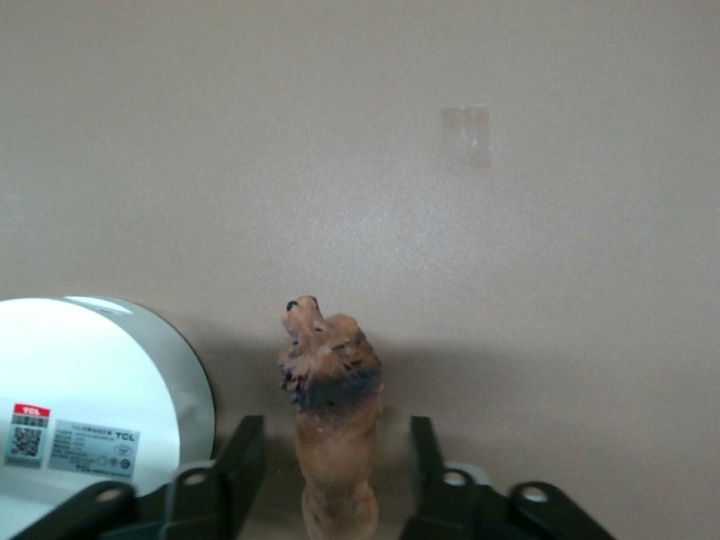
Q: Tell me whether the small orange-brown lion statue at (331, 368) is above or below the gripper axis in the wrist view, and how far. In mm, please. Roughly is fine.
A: 38 mm up
